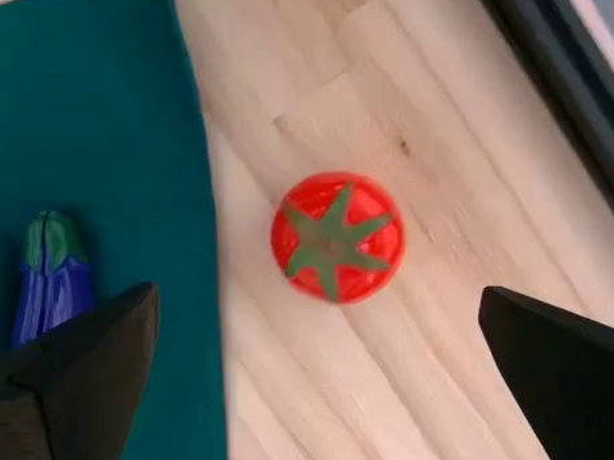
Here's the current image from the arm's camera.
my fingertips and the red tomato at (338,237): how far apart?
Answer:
Around 60 mm.
